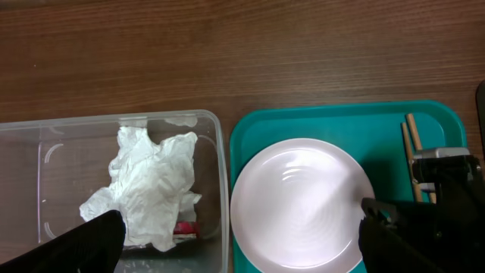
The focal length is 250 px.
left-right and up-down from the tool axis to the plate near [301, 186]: Right: 3.2in; down: 5.4in.
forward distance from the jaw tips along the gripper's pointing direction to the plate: 8.0in.
